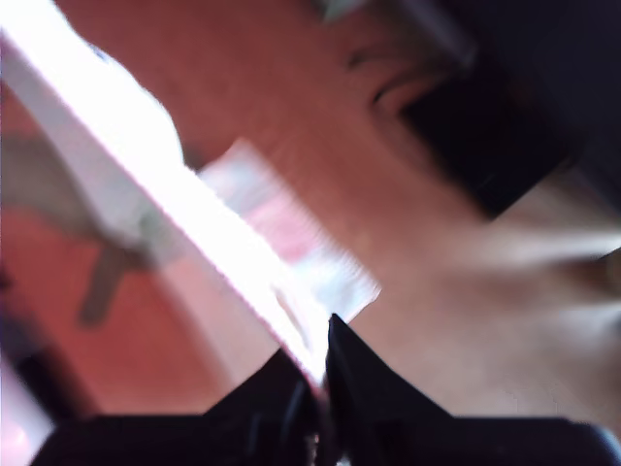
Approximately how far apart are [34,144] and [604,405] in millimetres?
648

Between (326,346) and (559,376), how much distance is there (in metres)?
0.461

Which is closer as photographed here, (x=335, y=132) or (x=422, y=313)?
(x=422, y=313)

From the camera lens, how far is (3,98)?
442mm

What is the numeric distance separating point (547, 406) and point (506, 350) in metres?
0.067

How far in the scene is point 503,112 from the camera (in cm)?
58.7

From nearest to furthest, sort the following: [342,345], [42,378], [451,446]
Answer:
[451,446] → [342,345] → [42,378]

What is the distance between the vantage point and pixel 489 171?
1.796ft

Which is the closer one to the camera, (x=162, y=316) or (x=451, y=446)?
(x=451, y=446)

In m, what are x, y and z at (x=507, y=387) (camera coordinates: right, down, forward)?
(0.196, 0.157, 0.454)

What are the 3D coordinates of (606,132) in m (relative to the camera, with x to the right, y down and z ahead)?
(0.275, -0.098, 0.418)

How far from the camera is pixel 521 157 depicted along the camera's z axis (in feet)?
1.862

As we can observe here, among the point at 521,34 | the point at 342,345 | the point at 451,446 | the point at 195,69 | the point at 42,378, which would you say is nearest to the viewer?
the point at 451,446

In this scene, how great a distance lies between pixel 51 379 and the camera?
359mm

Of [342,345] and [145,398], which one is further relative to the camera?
[145,398]

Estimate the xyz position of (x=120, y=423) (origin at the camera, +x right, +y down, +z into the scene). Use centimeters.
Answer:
(-2.5, 2.4, 5.6)

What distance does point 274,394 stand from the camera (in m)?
0.085

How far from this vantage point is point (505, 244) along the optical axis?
1.714 feet

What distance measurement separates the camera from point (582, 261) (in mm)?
540

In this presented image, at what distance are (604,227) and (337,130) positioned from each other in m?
0.369

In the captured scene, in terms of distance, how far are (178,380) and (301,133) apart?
295mm

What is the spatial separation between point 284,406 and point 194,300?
0.348m

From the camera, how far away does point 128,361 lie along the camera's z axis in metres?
0.378
